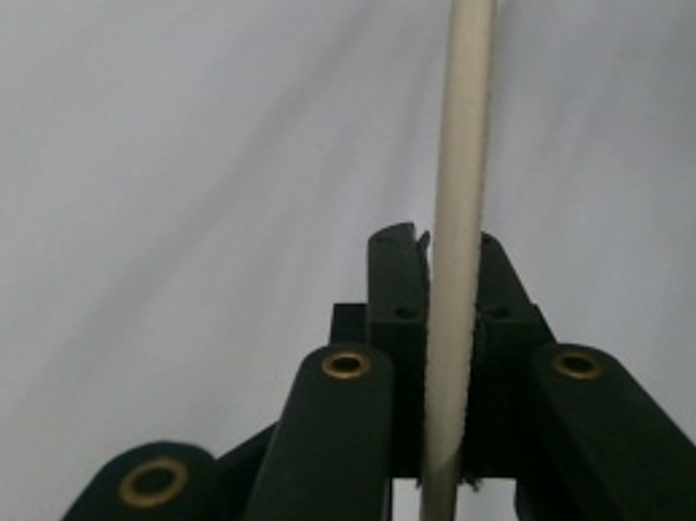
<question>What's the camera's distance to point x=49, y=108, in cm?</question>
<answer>28.6 centimetres</answer>
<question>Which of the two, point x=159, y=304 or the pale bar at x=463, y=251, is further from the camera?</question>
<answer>point x=159, y=304</answer>
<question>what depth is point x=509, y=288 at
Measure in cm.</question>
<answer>8.8 centimetres</answer>
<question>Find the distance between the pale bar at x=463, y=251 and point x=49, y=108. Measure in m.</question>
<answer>0.281 metres</answer>
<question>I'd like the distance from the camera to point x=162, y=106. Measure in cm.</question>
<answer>28.4 centimetres</answer>
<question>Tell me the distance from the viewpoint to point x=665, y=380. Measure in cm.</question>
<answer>20.5 centimetres</answer>
